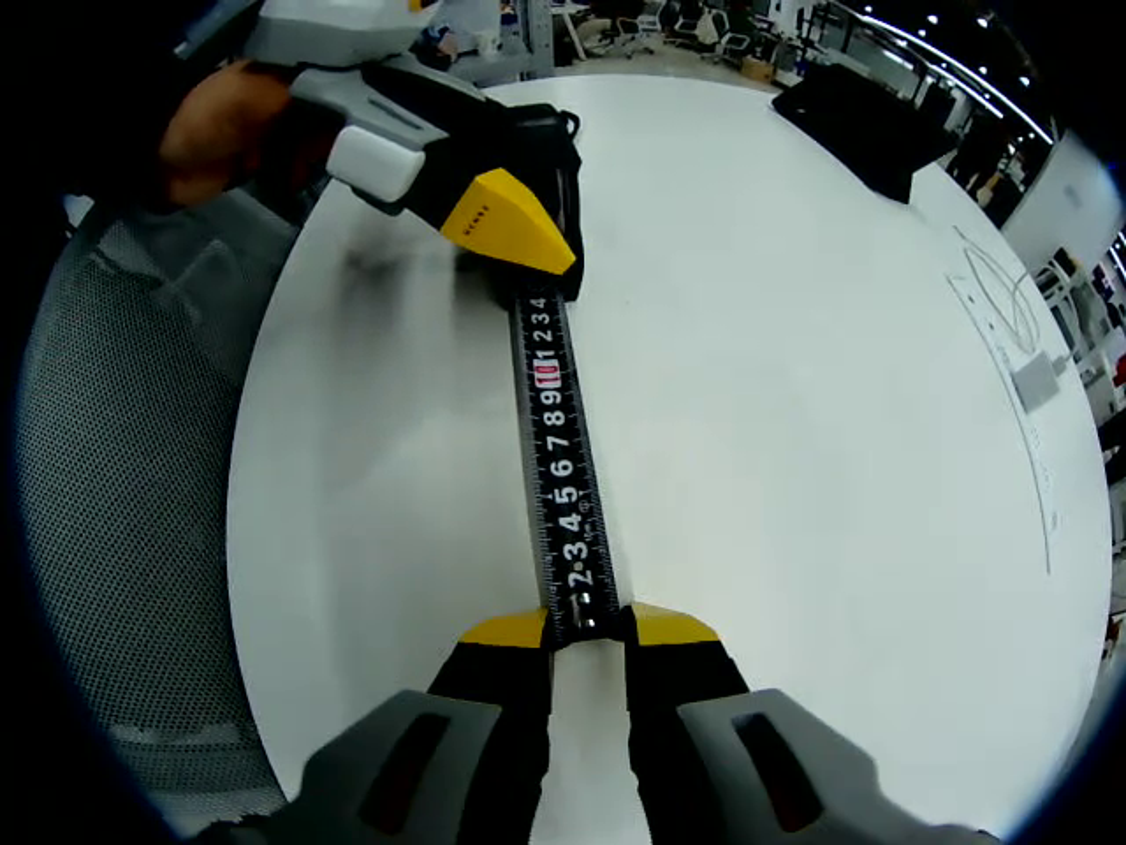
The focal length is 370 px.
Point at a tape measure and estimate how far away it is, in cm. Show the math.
Location: (565, 506)
Edge pixels: (525, 473), (592, 461)
Apparent span = sqrt((592 - 525)**2 + (473 - 461)**2) = 68 px
Physical span ~ 2.3 cm
Distance = focal length * physical span / apparent span = 370 * 2.3 / 68 = 12.5 cm
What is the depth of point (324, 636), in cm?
11.8
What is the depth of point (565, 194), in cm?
12.6
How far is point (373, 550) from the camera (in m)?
0.133
